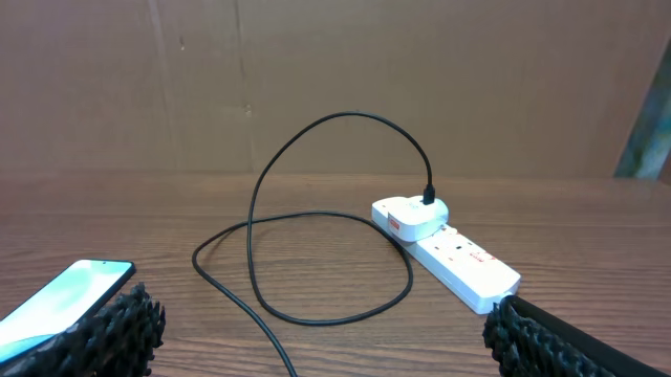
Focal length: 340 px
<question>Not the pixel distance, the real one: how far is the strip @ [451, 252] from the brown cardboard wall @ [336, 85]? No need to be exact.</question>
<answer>~33 cm.</answer>
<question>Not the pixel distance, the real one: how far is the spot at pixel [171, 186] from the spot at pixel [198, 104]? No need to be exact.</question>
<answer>~15 cm.</answer>
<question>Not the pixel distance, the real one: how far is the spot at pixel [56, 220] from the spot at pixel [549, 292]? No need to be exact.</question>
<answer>~65 cm.</answer>
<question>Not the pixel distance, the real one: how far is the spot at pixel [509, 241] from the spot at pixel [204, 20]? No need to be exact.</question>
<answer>~55 cm.</answer>
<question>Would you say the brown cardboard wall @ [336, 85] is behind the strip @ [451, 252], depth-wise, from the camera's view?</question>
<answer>Yes.</answer>
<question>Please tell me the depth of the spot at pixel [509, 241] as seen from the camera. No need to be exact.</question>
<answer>~43 cm.</answer>
